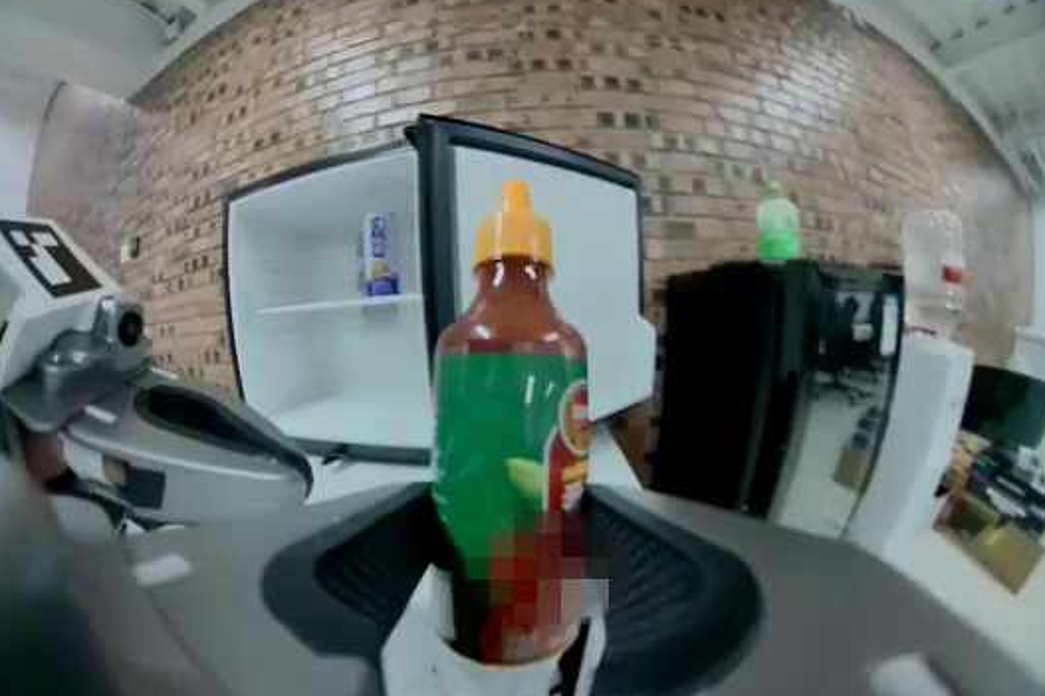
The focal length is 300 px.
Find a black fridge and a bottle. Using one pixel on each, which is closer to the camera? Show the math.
Black fridge: at (782, 355), depth ≈ 33.5 cm
Bottle: at (512, 395), depth ≈ 8.2 cm
Comparison: 8.2 < 33.5
Answer: bottle
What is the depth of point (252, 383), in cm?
45.5
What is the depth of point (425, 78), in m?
0.674
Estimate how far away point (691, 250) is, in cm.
70.9
